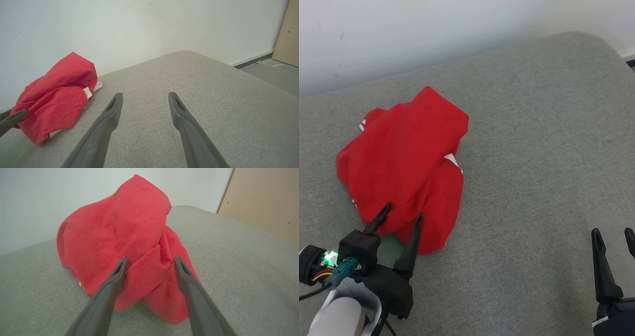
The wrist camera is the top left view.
Question: What length does the garment seen at column 58, row 100 have? A rough figure will do.
Answer: 20 centimetres

Question: Guess how far the garment seen at column 58, row 100 is from the lens. A rough figure will do.
Answer: 22 centimetres

